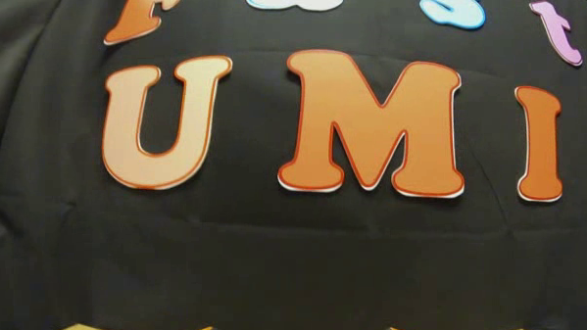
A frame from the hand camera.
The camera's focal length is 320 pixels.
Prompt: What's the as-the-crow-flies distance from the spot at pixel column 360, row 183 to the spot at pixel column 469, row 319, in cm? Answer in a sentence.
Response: Measured in 3D, the distance from the spot at pixel column 360, row 183 to the spot at pixel column 469, row 319 is 43.0 cm.

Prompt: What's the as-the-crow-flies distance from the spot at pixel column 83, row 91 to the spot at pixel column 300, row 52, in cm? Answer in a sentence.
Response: Measured in 3D, the distance from the spot at pixel column 83, row 91 to the spot at pixel column 300, row 52 is 48.6 cm.

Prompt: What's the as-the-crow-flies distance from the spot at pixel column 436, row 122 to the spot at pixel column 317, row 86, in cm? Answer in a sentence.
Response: Measured in 3D, the distance from the spot at pixel column 436, row 122 to the spot at pixel column 317, row 86 is 24.2 cm.

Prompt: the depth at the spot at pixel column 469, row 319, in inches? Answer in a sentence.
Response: Measured from the camera, the spot at pixel column 469, row 319 is 20.6 in away.

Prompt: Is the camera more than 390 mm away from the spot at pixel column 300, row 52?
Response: yes

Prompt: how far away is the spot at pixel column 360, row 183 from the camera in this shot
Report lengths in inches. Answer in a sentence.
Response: In this image, the depth of the spot at pixel column 360, row 183 is roughly 21.6 in.

